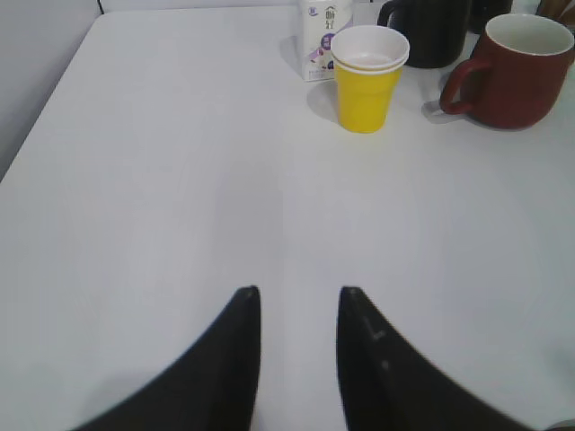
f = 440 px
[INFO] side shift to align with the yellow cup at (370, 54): Right by 8 centimetres.
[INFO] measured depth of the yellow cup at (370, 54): 44 centimetres.
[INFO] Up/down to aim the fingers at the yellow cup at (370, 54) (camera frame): Up.
